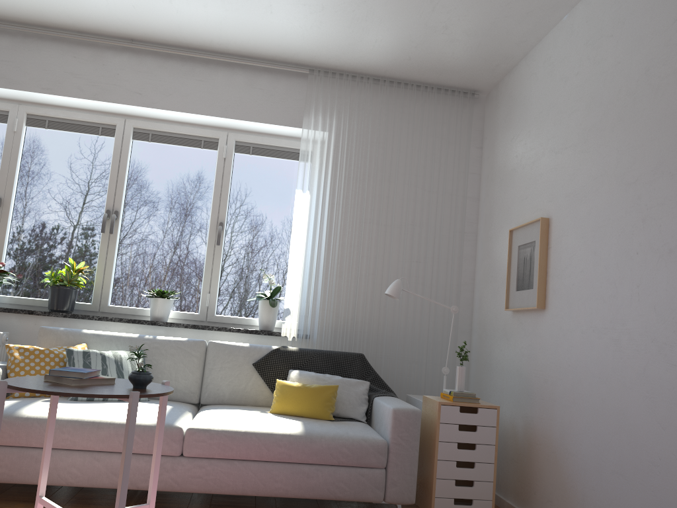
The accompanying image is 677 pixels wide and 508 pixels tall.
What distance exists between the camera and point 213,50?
4243mm

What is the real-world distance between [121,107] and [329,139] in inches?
60.2

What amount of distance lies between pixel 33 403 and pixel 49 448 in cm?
69

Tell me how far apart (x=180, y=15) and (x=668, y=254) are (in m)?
3.17

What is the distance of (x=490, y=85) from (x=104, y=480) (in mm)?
3659

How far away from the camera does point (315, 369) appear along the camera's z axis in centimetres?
380

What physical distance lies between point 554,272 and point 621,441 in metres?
1.02

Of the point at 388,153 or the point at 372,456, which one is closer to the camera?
the point at 372,456

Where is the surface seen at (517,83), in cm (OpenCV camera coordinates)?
(122, -124, 401)

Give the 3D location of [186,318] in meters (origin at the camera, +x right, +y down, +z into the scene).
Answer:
(-1.11, 0.40, 4.31)

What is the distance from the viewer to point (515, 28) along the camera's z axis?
3.60m

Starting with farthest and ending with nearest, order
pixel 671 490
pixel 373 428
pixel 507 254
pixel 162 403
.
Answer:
1. pixel 507 254
2. pixel 373 428
3. pixel 162 403
4. pixel 671 490

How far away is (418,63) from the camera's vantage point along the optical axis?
416 centimetres

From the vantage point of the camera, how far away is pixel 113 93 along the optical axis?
4.19m

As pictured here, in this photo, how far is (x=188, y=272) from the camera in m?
4.38

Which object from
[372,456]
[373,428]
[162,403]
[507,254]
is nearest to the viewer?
[162,403]

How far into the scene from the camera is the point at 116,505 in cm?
202

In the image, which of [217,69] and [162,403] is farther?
[217,69]

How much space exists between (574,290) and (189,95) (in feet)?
9.68

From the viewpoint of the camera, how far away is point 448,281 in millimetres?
4318

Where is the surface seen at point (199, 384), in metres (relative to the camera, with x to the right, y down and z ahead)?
(-0.88, 0.76, 3.71)

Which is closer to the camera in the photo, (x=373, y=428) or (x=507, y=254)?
(x=373, y=428)

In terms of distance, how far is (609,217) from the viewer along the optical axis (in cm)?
278
